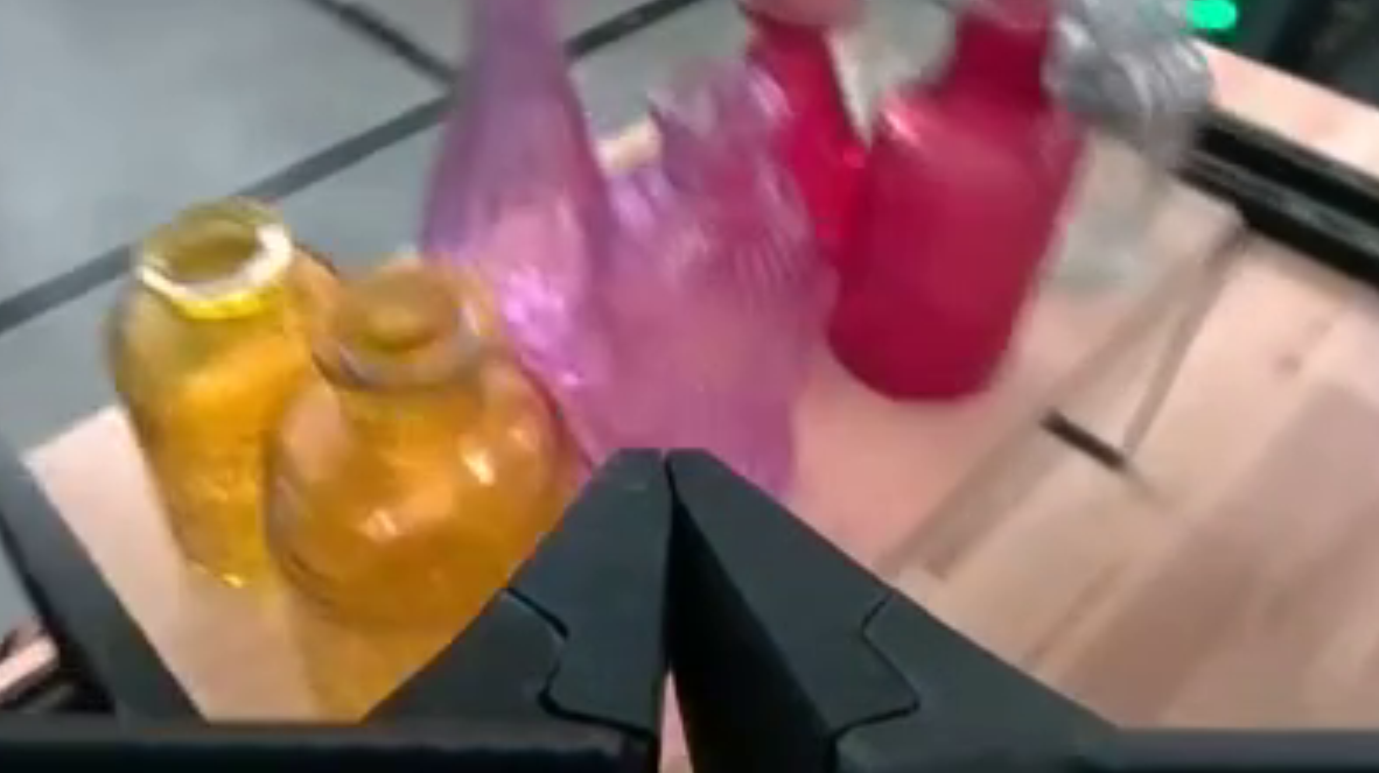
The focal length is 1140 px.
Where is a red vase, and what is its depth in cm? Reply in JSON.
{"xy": [978, 141], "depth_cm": 29.9}
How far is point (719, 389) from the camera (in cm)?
28.0
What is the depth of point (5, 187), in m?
2.10
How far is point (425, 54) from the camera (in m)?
2.45
